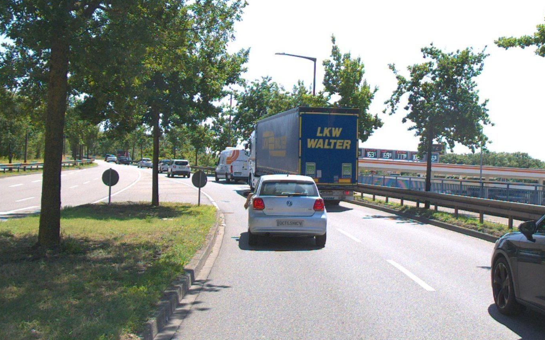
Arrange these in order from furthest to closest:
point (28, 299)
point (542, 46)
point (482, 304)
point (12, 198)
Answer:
point (12, 198) > point (542, 46) > point (482, 304) > point (28, 299)

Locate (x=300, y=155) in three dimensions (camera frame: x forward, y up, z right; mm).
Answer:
(25775, 546, 1117)

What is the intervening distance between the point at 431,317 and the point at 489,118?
1714cm

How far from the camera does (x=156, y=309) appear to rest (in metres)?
6.54

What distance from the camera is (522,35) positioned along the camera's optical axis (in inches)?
505

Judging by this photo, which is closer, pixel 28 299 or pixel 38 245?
pixel 28 299

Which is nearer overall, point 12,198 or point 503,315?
point 503,315

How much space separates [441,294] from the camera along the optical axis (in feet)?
27.2

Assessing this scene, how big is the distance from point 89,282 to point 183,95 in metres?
14.5

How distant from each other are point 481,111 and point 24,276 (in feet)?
57.6

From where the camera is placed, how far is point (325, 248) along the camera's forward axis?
42.7 ft

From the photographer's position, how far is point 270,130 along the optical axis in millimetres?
33981

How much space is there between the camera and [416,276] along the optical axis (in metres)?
9.64

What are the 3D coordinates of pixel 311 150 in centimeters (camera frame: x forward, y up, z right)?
(2619, 76, 157)

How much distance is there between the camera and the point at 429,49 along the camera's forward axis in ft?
77.4

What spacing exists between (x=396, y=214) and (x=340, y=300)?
15.5 meters

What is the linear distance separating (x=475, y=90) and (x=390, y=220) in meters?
6.66

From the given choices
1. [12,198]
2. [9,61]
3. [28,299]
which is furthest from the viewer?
[12,198]

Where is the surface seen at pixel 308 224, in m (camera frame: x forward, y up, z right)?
(12.95, -1.05, 0.73)

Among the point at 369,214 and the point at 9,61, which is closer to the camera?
the point at 9,61

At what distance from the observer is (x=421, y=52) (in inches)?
917

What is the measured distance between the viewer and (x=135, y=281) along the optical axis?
8.06 metres

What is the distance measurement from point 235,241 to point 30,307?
7753 millimetres
